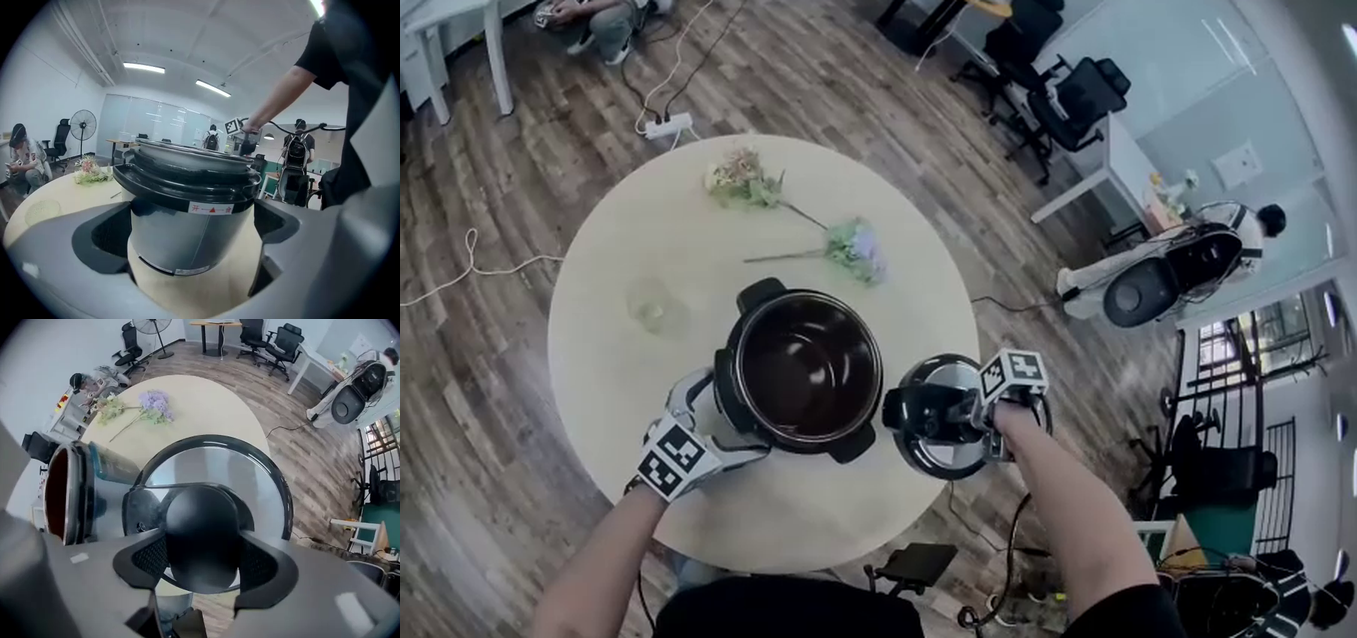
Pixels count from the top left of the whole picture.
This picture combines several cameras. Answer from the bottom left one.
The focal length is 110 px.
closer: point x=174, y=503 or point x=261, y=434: point x=174, y=503
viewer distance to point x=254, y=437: 31.8 centimetres
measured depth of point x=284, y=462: 102.4 centimetres
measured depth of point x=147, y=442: 36.0 centimetres
